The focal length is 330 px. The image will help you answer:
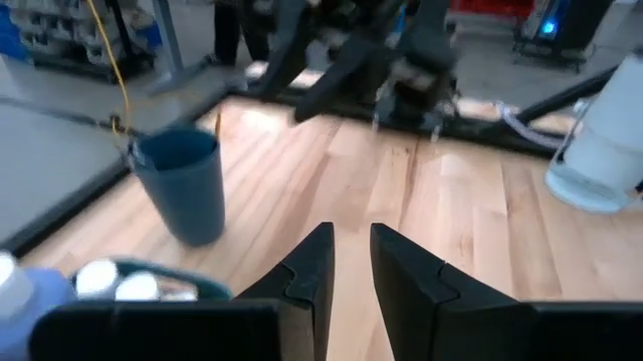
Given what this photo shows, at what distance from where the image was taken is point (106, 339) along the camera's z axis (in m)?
0.035

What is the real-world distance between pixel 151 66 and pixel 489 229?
10.379ft

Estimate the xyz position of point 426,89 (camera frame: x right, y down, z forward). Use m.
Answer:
(0.076, -0.070, 0.242)

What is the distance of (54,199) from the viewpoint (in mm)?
1600

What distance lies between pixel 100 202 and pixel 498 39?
440.6 centimetres

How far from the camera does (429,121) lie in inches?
22.97

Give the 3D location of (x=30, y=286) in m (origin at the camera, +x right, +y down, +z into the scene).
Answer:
(-0.161, 0.057, 0.177)

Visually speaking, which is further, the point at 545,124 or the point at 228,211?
the point at 545,124

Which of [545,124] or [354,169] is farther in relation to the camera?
[545,124]

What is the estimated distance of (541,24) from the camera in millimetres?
3220

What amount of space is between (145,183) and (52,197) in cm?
177.5

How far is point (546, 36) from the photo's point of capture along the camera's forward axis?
3.200 meters

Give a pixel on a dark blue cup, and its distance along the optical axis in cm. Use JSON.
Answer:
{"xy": [183, 186], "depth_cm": 30.6}

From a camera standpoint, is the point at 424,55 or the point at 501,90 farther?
the point at 501,90

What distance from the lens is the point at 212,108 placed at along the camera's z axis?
2.062 ft

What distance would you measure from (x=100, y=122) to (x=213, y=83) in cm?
86.7

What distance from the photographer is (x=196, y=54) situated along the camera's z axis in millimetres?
2983

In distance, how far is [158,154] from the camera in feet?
1.122
